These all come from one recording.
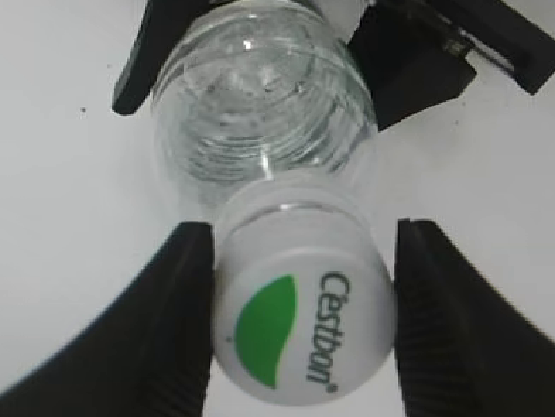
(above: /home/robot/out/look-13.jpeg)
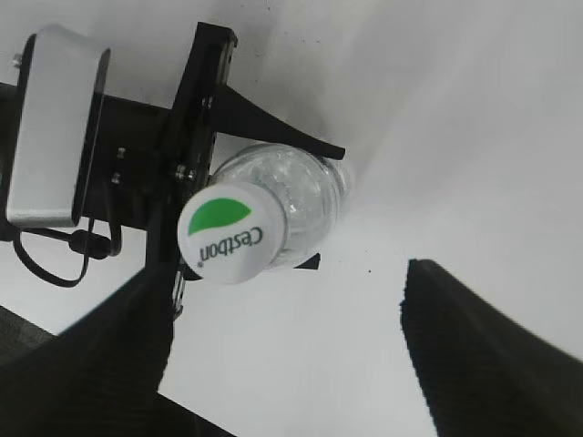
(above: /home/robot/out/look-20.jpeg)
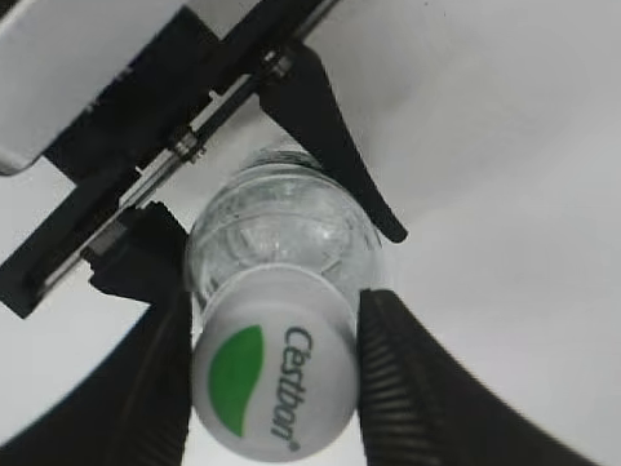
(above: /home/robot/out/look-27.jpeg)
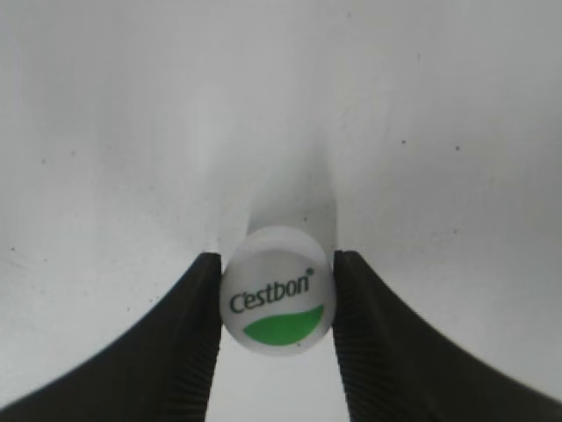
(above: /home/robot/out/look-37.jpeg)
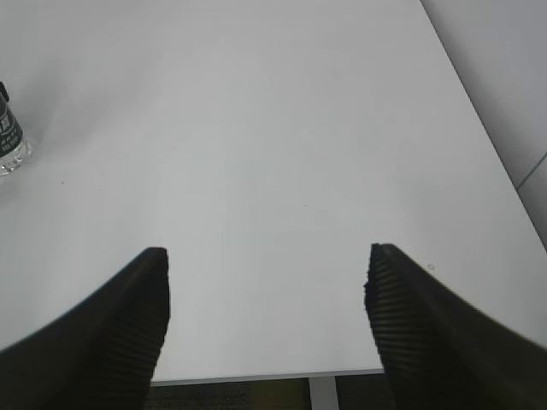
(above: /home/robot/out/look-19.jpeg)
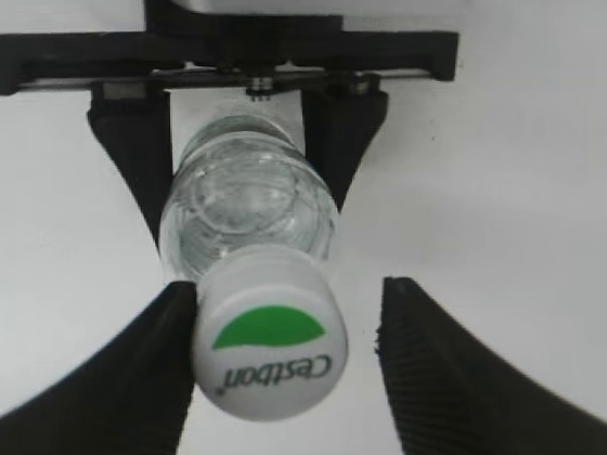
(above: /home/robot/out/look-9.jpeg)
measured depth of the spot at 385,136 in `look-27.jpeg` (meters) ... 0.302
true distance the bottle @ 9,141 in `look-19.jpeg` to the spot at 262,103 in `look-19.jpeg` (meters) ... 0.268
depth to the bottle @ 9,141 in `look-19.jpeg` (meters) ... 0.419
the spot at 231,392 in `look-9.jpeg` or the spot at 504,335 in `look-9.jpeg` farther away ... spot at 504,335 in `look-9.jpeg`
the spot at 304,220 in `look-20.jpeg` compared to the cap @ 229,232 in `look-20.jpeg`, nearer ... cap @ 229,232 in `look-20.jpeg`
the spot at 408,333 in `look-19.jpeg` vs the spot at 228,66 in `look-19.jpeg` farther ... spot at 228,66 in `look-19.jpeg`
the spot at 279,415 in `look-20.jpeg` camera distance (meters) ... 0.356
